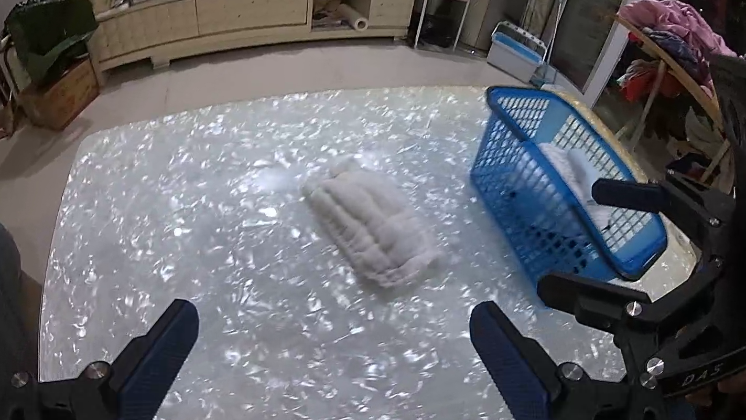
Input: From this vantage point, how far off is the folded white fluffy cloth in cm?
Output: ~32.7 centimeters
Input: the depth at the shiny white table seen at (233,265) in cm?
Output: ~31.6 centimeters
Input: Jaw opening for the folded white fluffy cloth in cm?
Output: ~9.5 centimeters
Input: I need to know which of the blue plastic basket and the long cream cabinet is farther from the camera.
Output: the long cream cabinet
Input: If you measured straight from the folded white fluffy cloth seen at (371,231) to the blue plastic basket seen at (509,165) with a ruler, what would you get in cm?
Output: ~17.6 centimeters
